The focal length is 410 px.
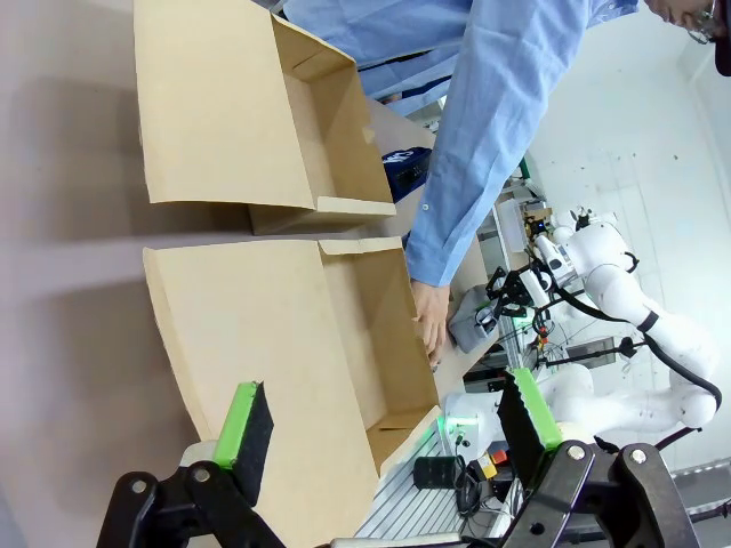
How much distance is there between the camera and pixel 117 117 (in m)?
0.306

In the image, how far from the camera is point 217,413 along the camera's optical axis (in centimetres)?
21.7

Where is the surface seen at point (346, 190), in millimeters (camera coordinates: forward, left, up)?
(578, 26, 127)

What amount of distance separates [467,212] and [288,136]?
1.009 feet

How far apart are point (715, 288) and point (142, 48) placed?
11.573 ft

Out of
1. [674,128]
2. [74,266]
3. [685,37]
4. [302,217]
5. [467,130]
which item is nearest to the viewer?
[74,266]

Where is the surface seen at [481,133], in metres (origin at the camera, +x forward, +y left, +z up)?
(0.537, -0.161, 0.204)

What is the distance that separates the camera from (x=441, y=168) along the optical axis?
0.576 m

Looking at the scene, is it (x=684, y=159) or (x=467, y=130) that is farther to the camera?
(x=684, y=159)

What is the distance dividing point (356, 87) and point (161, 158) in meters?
0.391

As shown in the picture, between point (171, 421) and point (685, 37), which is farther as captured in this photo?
point (685, 37)

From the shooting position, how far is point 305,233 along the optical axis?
19.75 inches

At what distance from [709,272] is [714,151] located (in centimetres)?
93.6

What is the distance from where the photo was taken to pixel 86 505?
0.221 m

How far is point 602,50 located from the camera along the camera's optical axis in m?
2.274

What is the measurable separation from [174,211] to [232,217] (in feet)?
0.233

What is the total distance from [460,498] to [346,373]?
89.6 centimetres

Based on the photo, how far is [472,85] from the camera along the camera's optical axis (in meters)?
0.521

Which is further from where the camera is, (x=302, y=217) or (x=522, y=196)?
(x=522, y=196)

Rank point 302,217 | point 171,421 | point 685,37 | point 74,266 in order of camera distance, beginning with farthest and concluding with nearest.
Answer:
point 685,37 > point 302,217 > point 171,421 > point 74,266

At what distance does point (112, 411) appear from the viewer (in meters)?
0.263

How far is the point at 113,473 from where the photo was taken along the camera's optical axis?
0.249 m

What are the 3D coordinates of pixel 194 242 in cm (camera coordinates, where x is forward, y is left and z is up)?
(36.4, 15.9, 3.5)
